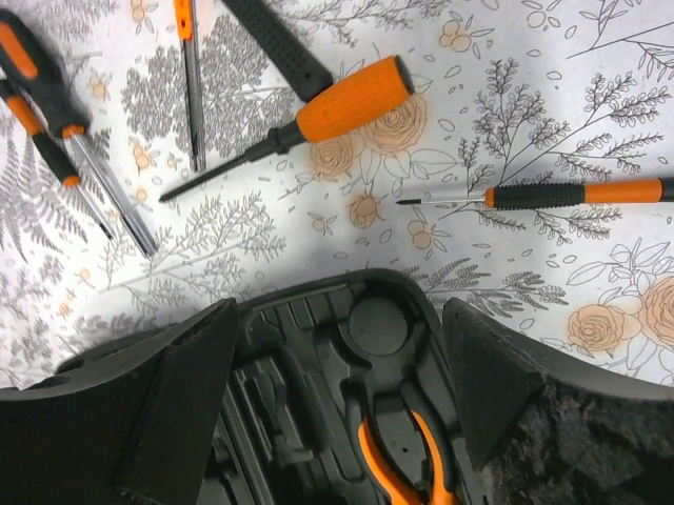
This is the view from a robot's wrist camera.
fingertips → the thick orange screwdriver located at [348, 100] (inches) = 5
